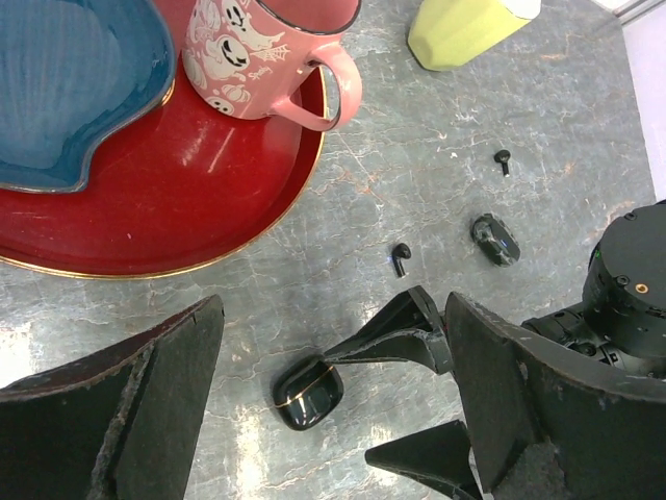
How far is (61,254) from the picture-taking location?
0.245 metres

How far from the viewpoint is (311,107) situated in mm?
344

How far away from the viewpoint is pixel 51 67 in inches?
9.43

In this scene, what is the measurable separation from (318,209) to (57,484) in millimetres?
295

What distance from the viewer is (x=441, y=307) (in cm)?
40.3

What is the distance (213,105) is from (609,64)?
2.378ft

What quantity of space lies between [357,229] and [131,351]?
28.5cm

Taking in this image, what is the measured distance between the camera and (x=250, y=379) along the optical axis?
296 millimetres

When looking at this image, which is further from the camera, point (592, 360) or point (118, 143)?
point (118, 143)

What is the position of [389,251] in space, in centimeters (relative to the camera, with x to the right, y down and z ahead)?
(4.7, 0.0, 38.2)

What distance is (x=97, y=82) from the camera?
0.251 m

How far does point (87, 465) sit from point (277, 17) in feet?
0.715

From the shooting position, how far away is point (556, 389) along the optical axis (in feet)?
0.245

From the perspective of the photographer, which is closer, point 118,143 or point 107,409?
point 107,409

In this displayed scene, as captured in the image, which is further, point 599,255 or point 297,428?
point 297,428

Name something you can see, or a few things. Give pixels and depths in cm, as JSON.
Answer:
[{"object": "pink mug", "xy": [260, 52], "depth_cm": 24.0}, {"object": "red plate", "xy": [208, 177], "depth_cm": 30.1}, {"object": "blue dish", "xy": [73, 73], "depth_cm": 24.5}]

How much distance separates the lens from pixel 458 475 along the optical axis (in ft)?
0.823

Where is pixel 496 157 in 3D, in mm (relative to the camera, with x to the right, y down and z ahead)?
(189, -112, 486)
